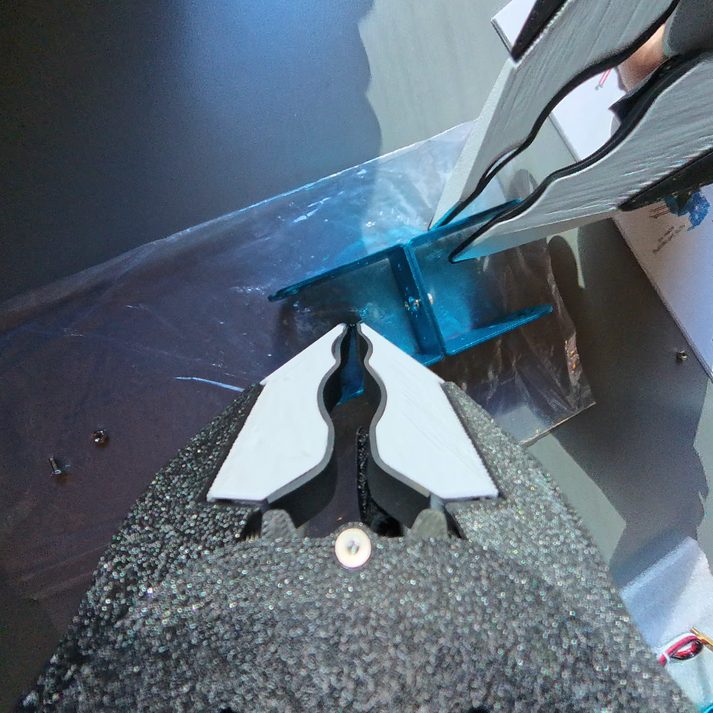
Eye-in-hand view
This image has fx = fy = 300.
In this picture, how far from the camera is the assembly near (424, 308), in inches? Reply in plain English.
Measured from the camera, the assembly near (424, 308) is 5.5in away.
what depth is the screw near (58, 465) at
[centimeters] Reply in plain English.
The estimated depth of the screw near (58, 465) from the camera is 14.0cm.
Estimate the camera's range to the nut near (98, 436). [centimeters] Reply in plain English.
The z-distance from the camera to the nut near (98, 436) is 14.2cm.
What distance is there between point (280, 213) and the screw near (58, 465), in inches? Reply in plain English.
Measured in 3D, the distance from point (280, 213) to the screw near (58, 465) is 6.2in.
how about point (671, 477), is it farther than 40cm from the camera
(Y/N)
N
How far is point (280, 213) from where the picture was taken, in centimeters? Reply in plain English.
From the viewpoint of this photo, point (280, 213) is 14.5cm away.
